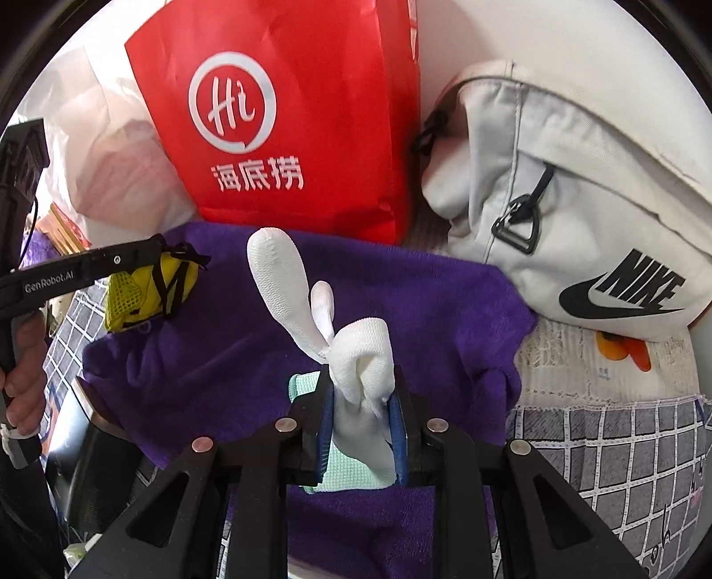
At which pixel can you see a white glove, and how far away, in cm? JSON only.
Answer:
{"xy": [285, 285], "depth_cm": 9.8}

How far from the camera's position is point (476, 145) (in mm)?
145

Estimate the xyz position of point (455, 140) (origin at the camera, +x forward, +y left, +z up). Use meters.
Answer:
(0.175, -0.072, 0.124)

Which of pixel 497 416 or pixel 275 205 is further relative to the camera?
pixel 275 205

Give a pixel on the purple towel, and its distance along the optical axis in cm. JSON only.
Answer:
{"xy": [214, 356], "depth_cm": 19.6}

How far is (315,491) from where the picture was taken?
134 millimetres

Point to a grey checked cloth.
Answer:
[623, 446]

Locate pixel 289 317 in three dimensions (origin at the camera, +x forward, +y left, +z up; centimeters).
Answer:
(10.5, 2.8, -0.6)

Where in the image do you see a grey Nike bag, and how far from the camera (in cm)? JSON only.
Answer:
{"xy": [579, 201], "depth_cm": 12.1}

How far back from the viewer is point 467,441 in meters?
0.067

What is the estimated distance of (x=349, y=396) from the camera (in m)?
0.095

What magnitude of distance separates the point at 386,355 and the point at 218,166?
0.214m

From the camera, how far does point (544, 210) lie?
5.51 inches

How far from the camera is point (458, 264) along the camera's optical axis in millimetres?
188

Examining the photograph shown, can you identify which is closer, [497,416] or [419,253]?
[497,416]

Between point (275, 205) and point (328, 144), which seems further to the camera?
point (275, 205)

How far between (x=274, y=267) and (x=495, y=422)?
13.5 centimetres

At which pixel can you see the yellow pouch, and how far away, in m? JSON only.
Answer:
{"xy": [147, 290], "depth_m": 0.169}

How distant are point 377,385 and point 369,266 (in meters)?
0.129

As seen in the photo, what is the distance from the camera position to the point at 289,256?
97mm

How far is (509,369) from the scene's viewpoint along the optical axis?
0.460 ft

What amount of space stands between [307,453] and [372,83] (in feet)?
0.572
